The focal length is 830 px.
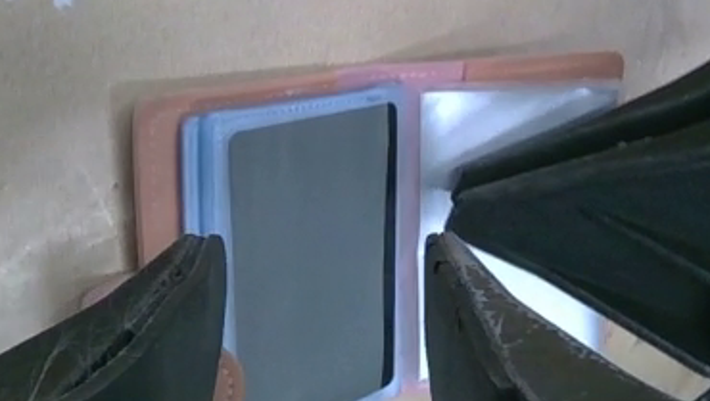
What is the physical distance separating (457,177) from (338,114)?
0.049 meters

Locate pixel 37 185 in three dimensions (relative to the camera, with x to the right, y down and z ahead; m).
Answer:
(-0.068, -0.004, 0.178)

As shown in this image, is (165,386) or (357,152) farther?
(357,152)

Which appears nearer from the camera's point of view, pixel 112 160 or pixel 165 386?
pixel 165 386

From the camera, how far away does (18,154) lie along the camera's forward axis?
0.174m

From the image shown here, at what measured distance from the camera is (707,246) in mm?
202

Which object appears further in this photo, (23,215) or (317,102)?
(317,102)

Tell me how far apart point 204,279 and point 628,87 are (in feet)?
0.770

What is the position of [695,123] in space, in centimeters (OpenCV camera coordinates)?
(8.2, -1.9, 19.7)

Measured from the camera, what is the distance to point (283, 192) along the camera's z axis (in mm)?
206

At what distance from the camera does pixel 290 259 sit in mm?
213

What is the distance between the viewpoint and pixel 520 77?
10.28 inches

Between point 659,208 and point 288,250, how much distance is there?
92 millimetres

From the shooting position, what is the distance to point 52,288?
18.7cm

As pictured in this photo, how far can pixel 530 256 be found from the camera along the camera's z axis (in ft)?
0.724

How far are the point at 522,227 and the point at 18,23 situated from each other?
0.131 metres

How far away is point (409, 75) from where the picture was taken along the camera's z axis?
0.229 meters

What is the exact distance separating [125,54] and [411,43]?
0.088 meters

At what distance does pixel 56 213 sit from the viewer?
0.182m

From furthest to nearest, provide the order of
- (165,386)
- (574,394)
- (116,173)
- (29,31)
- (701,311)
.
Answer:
(701,311)
(116,173)
(29,31)
(165,386)
(574,394)

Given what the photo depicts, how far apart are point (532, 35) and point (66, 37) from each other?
0.157m

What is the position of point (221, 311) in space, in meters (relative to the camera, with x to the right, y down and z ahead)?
(-0.023, 0.019, 0.145)

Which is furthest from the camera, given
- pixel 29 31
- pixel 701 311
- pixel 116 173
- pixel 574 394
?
pixel 701 311
